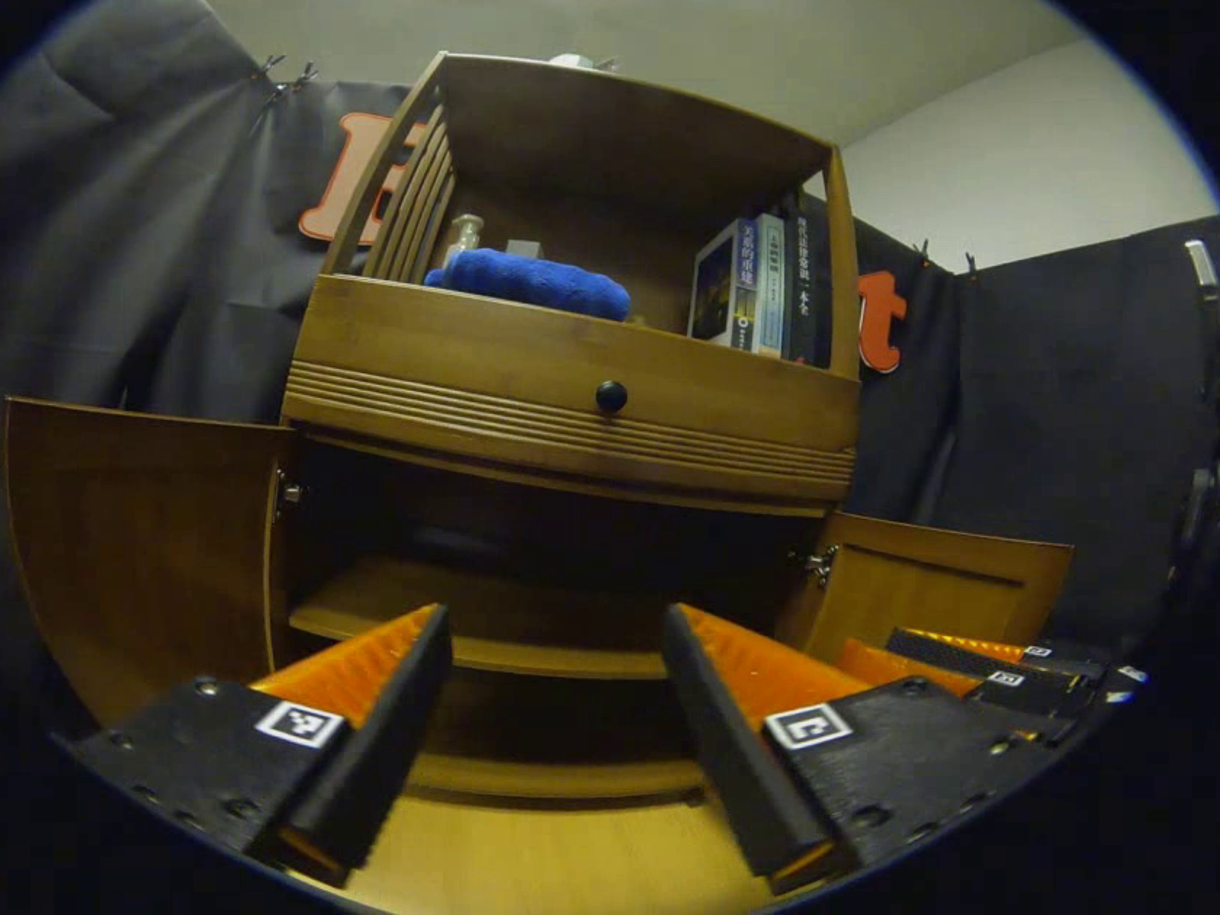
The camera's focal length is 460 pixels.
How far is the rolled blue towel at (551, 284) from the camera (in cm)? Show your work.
Real span ≈ 17.1 cm
Endpoints: (445, 264), (631, 299)
Apparent span = √((631 - 445)² + (299 - 264)²) = 189 px
Distance from the camera = focal length × real span / apparent span = 460 × 17.1 / 189 = 41.6 cm
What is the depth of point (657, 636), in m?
0.482
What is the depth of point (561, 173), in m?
0.687
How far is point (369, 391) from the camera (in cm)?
33.8
